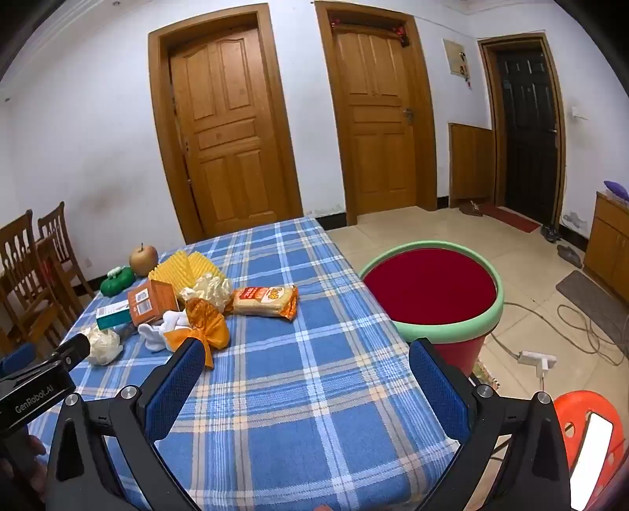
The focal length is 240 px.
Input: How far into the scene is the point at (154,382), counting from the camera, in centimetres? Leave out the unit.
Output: 6.8
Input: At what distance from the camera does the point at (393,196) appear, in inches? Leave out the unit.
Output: 87.5
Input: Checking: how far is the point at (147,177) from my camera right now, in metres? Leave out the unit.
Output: 1.460
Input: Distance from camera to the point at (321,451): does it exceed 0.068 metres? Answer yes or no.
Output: Yes.
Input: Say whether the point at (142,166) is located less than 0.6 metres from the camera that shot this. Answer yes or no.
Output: No.
